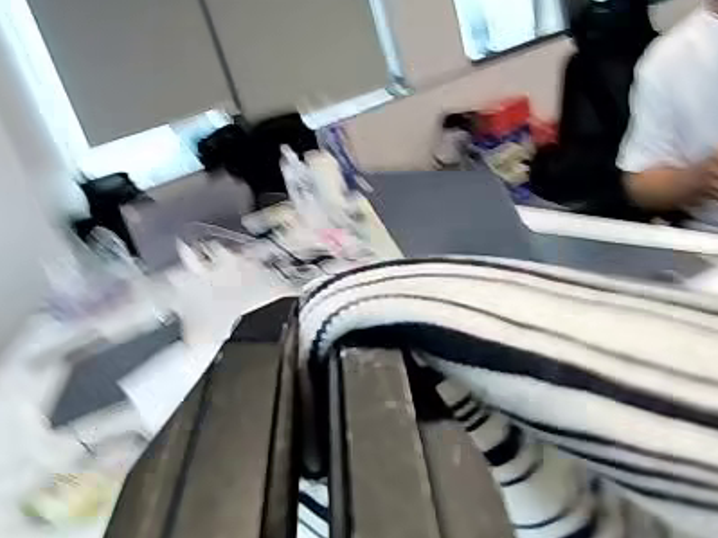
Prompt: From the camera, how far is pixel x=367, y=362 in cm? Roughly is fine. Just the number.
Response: 7

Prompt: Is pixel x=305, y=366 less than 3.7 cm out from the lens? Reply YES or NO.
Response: NO

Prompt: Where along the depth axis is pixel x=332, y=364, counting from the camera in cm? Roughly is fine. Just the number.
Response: 7

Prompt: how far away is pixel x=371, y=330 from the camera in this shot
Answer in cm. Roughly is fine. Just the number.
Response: 8

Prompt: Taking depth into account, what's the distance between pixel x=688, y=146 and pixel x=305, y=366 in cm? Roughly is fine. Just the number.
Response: 121

